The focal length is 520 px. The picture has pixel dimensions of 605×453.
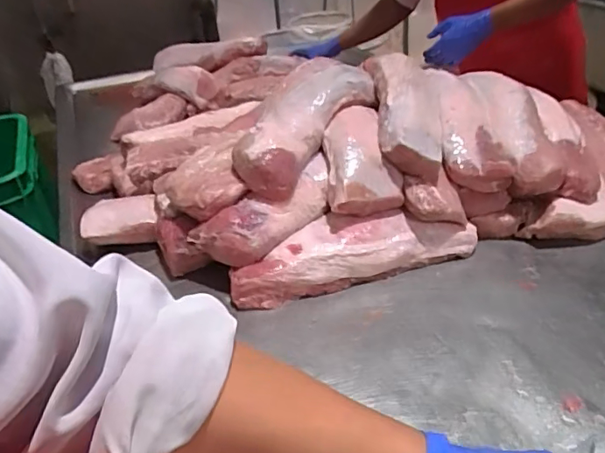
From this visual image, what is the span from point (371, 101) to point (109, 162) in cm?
59.5

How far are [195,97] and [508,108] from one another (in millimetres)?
952

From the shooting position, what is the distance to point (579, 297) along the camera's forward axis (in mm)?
784

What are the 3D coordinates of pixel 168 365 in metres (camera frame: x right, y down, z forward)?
(-0.073, 0.076, 0.287)

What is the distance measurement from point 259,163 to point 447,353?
0.408 metres

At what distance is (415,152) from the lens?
0.858m

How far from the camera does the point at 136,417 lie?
10.77 inches

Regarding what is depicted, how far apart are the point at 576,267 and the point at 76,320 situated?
85.3cm

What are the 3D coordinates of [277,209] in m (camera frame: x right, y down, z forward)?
(-0.041, -0.028, 0.857)

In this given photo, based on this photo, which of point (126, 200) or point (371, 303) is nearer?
point (371, 303)

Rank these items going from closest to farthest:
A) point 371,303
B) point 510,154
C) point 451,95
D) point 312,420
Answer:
1. point 312,420
2. point 371,303
3. point 510,154
4. point 451,95

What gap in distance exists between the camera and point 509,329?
2.413 ft

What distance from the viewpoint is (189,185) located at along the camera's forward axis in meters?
0.859

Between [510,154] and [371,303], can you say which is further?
[510,154]

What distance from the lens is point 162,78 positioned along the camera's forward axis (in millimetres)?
1627

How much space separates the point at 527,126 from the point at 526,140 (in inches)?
1.89

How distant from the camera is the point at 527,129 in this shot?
96.1 centimetres

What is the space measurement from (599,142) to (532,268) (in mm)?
477

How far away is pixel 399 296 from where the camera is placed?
0.840 m

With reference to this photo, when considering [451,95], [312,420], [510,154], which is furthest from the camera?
[451,95]

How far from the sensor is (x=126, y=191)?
3.629 ft

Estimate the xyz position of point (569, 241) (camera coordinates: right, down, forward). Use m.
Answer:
(0.493, 0.028, 0.924)
